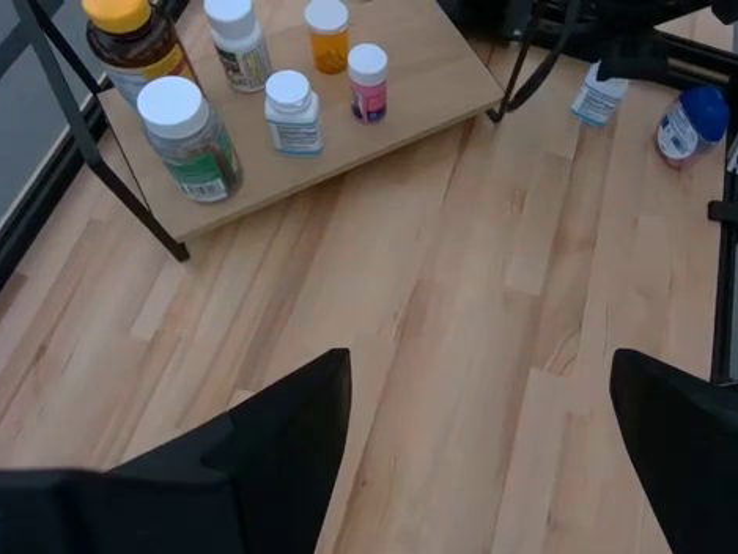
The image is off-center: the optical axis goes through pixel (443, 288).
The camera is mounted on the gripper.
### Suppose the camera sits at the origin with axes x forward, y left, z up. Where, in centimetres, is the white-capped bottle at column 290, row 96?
(46.1, 13.8, 17.4)

